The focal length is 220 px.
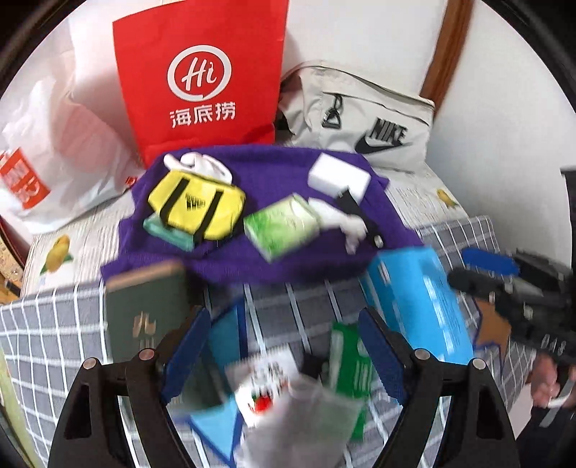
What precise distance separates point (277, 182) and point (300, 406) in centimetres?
28.5

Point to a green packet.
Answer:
(351, 360)

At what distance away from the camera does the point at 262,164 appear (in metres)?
0.33

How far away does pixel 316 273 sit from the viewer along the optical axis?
8.63 inches

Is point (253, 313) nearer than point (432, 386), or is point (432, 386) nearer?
point (432, 386)

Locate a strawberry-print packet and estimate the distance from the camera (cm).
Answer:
(263, 382), 17.4 cm

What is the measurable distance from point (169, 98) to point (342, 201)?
11.10 inches

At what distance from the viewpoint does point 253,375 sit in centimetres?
17.6

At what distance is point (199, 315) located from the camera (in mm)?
97

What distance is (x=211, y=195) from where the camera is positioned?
0.24m

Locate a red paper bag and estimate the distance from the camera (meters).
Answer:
[198,76], 0.205 meters

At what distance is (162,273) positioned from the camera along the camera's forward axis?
15.8cm

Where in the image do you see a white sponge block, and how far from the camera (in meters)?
(340, 176), 0.291 meters

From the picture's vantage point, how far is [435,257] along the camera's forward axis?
20.8 cm

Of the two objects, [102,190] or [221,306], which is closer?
[221,306]

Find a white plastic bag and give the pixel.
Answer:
(54, 144)

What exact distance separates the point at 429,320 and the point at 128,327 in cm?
25.5

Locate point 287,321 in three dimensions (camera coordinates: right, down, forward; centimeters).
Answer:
(0.4, 7.1, 21.2)

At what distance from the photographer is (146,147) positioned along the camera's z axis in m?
0.27

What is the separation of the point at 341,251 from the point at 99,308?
0.947 feet

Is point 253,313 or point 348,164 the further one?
point 348,164

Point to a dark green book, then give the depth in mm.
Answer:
(144, 310), 139 mm

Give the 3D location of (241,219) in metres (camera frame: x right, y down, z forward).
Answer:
(-0.052, -0.038, 0.267)
